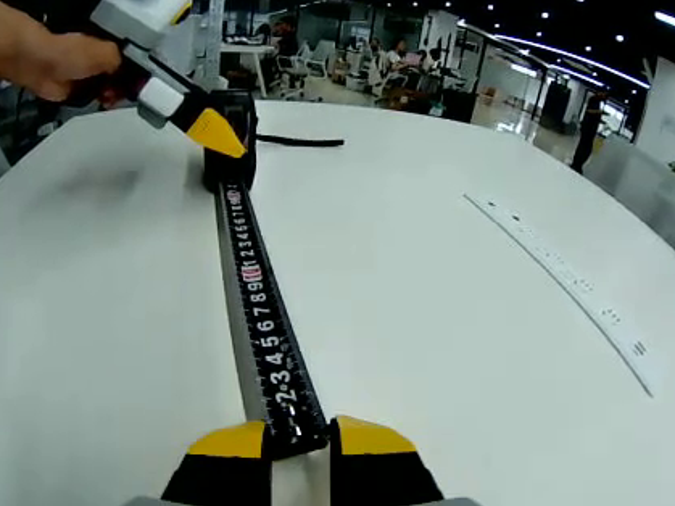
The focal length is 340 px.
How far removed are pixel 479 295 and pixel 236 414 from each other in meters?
0.181

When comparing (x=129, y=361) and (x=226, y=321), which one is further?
(x=226, y=321)

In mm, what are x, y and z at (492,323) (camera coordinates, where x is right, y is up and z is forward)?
(105, -46, 210)

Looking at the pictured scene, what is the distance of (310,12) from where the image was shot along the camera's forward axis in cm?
498.0

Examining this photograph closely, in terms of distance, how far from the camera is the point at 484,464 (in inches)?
5.01

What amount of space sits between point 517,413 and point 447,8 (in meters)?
6.969

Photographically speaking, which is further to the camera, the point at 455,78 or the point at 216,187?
the point at 455,78

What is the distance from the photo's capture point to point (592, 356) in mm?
195

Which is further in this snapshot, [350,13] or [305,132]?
[350,13]

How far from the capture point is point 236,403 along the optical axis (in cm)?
13.7

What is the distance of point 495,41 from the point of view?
4.854 metres

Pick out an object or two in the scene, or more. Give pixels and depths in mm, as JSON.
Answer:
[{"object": "tape measure", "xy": [239, 165], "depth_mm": 273}, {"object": "power strip", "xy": [574, 284], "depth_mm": 271}, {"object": "numbered blade", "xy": [260, 315], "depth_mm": 163}]

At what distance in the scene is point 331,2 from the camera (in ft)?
16.248

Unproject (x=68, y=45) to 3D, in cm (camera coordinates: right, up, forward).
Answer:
(-19.9, 16.2, 16.2)

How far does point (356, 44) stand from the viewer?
17.401 ft

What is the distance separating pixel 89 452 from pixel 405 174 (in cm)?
39.5

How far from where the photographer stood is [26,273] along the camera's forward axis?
163 mm

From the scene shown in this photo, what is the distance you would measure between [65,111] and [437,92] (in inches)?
181.41
